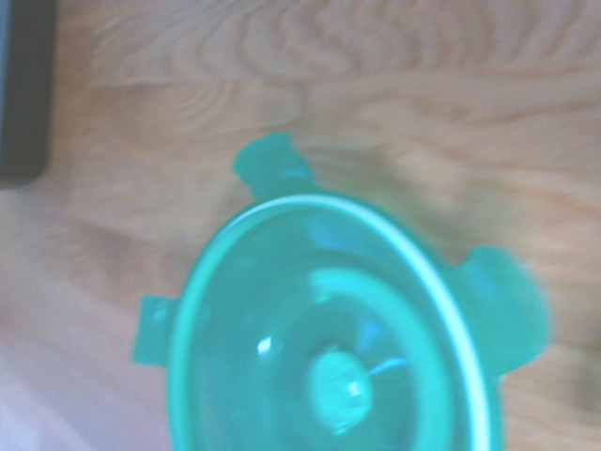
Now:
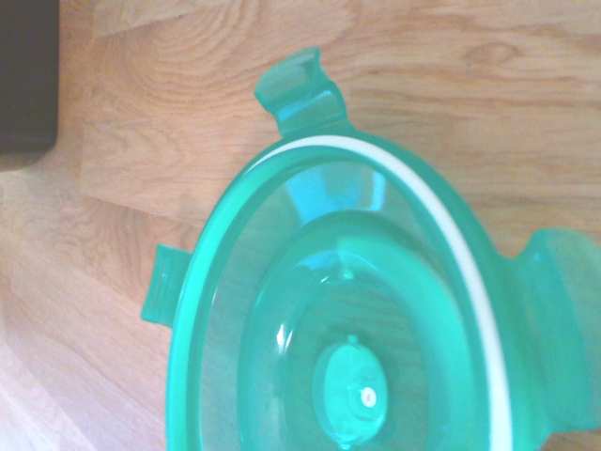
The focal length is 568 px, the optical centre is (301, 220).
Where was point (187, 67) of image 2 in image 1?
[172, 124]
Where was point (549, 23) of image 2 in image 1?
[420, 136]
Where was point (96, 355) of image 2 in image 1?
[79, 354]
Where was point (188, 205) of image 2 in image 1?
[169, 232]
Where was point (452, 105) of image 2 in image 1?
[362, 179]
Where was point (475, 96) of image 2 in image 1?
[376, 175]
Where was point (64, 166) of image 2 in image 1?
[53, 192]
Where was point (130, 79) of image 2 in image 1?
[121, 126]
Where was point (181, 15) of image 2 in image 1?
[168, 83]
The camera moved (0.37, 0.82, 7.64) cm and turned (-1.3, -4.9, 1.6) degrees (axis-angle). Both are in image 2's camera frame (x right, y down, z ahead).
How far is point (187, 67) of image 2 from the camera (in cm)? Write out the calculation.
Match in image 1: (172, 124)
Lens distortion: small
Without the rotation = (172, 124) rotated by (1.3, 4.9, -1.6) degrees = (219, 115)
Shift in y = 115 - 67 = 48 px
Pixels from centre = 115 - 220 = -105 px
Depth = (focal length * move down - pixels from centre * move ahead) / shift = (568 * 0.82 - (-105) * 7.64) / 48 = (465.76 - (-802.2)) / 48 = 1267.96 / 48 = 26.4 cm
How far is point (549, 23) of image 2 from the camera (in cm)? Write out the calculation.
Match in image 1: (420, 136)
Lens distortion: small
Without the rotation = (420, 136) rotated by (1.3, 4.9, -1.6) degrees = (470, 117)
Shift in y = 117 - 23 = 94 px
Pixels from centre = 117 - 220 = -103 px
Depth = (focal length * move down - pixels from centre * move ahead) / shift = (568 * 0.82 - (-103) * 7.64) / 94 = (465.76 - (-786.92)) / 94 = 1252.68 / 94 = 13.3 cm
